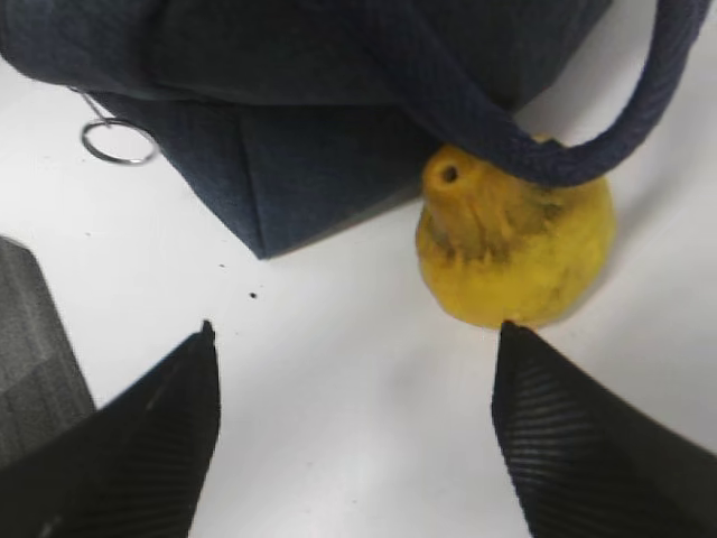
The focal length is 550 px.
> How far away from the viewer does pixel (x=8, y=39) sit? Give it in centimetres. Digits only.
14.1
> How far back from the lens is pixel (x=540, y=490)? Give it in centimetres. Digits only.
9.6
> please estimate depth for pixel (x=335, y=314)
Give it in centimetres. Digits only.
24.1
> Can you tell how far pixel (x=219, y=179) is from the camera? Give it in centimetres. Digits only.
21.8
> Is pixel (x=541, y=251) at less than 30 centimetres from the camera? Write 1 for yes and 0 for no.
1
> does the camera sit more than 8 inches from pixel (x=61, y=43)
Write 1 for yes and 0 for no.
0
